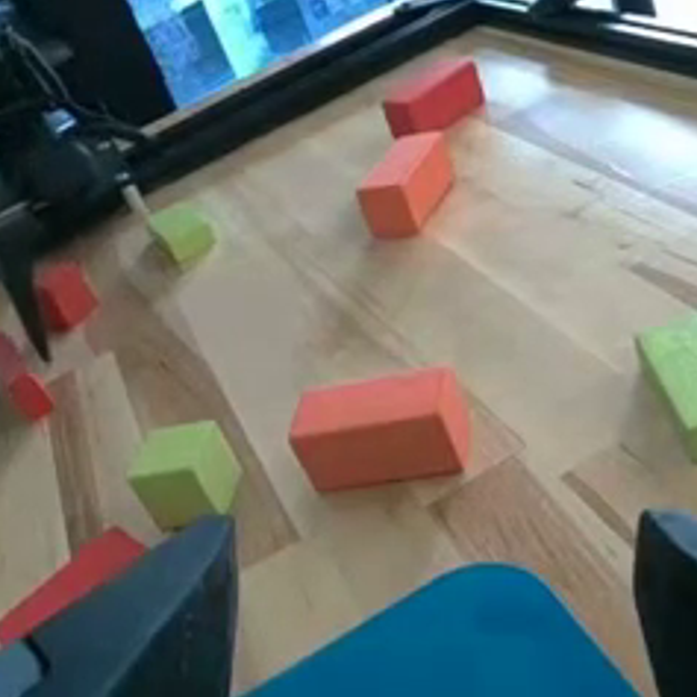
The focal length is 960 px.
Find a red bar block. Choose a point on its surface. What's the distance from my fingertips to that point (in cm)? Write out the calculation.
Where the fingertips would meet: pixel (451, 552), depth ≈ 10.9 cm
Red bar block: pixel (380, 430), depth ≈ 34.9 cm
Forward = object depth − fingertip depth = 34.9 − 10.9 = 24.0 cm
Right of the fingertips ≈ -0.2 cm
Down from the fingertips ≈ -0.3 cm
Straight-line distance = √(forward² + right² + down²) = √(24.0² + (-0.2)² + (-0.3)²) = 24.0 cm
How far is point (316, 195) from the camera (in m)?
0.611
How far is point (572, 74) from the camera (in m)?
0.617
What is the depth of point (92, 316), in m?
0.590
